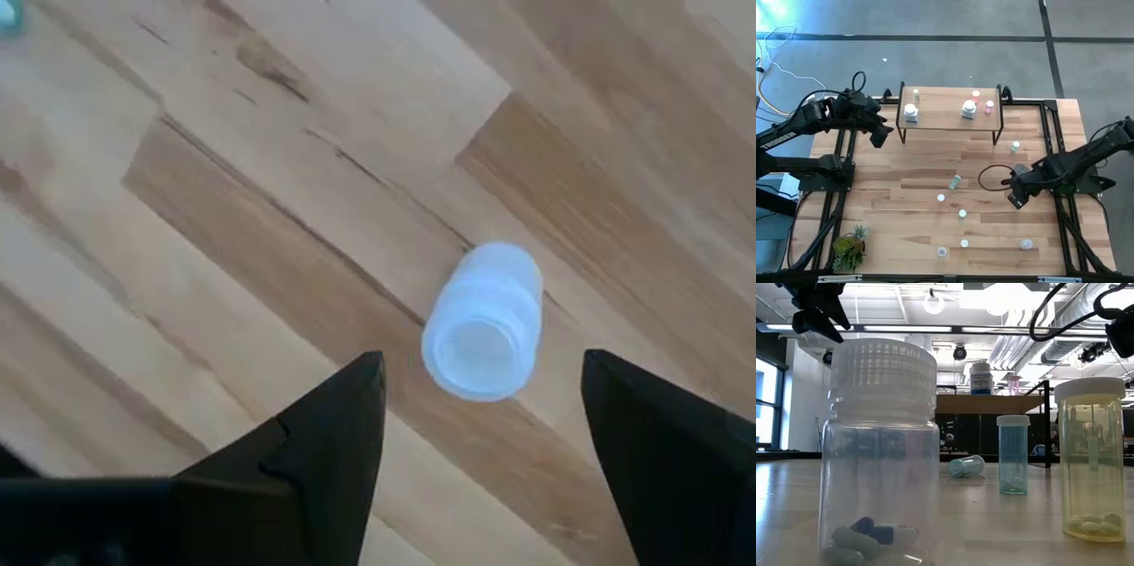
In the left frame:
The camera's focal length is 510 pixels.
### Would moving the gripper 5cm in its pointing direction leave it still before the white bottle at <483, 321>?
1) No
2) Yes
1)

